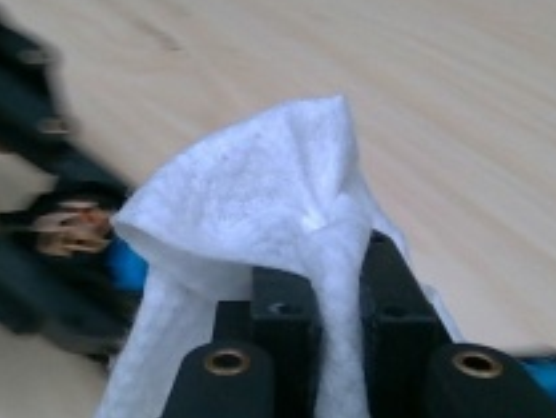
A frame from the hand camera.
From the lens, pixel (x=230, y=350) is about 7.1 centimetres away.
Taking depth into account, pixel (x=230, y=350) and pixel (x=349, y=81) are 23.5 centimetres apart.
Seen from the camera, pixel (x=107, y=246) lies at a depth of 14.0 centimetres.
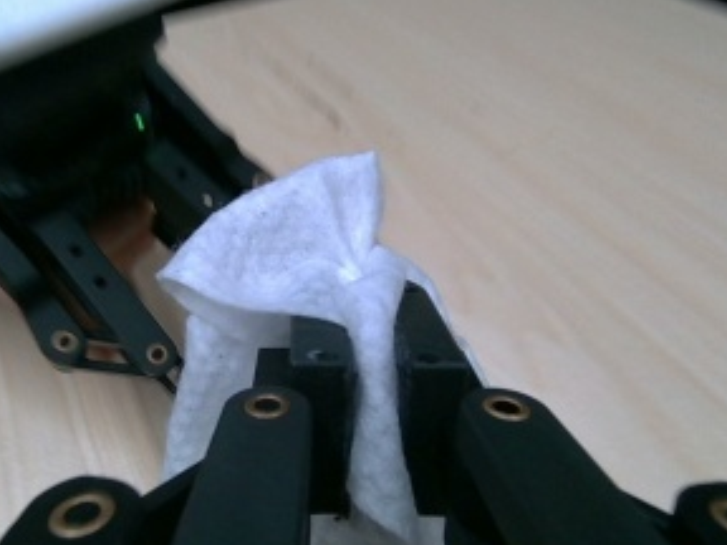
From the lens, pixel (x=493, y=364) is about 21.5 centimetres away.
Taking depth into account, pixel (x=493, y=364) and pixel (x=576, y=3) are 36.6 centimetres apart.
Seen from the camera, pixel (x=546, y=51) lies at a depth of 39.8 centimetres.
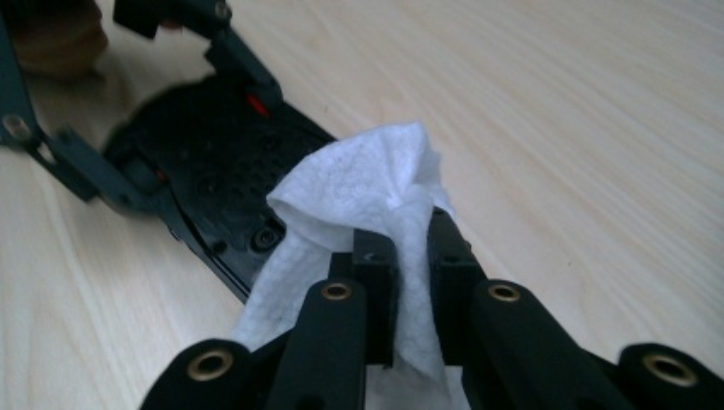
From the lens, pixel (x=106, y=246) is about 15.0 centimetres away.
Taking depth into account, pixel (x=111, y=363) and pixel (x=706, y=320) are 22.4 centimetres apart.
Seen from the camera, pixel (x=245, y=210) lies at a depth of 13.7 centimetres.
